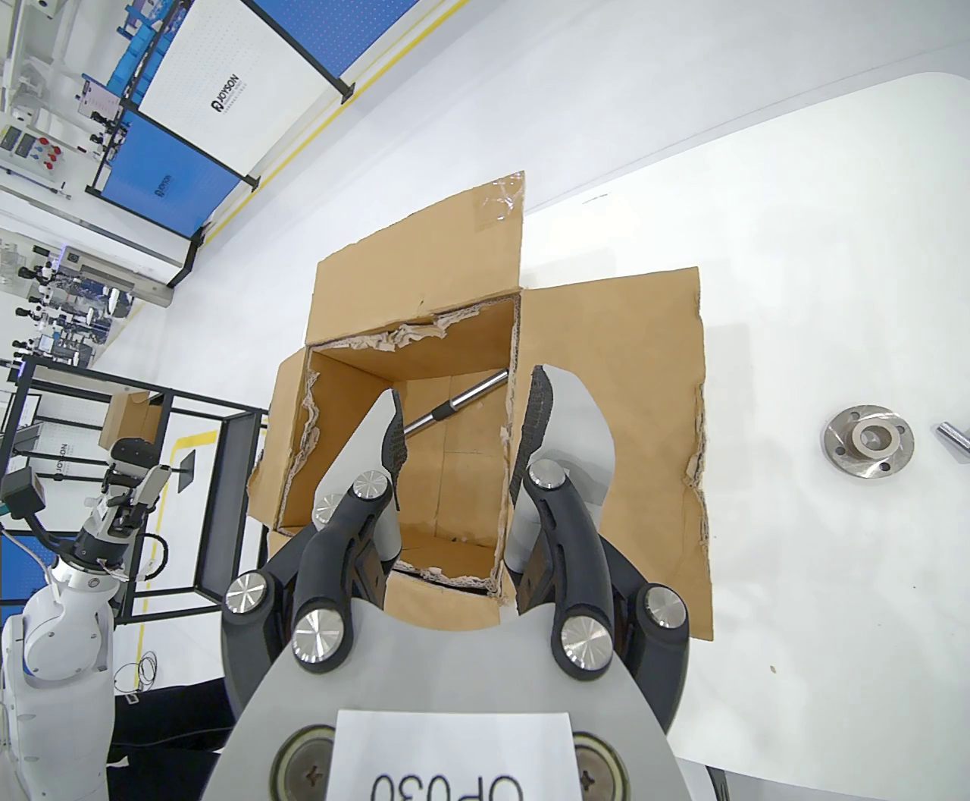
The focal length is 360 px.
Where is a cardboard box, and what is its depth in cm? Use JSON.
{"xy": [422, 307], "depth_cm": 35.2}
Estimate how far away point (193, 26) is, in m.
2.098
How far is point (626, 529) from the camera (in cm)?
22.3
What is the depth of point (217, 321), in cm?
287.7
